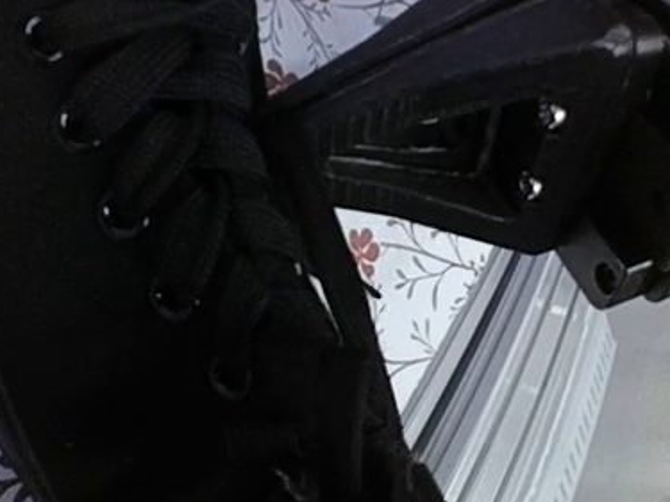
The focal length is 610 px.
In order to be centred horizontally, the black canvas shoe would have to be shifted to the right.
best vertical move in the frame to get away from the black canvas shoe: down
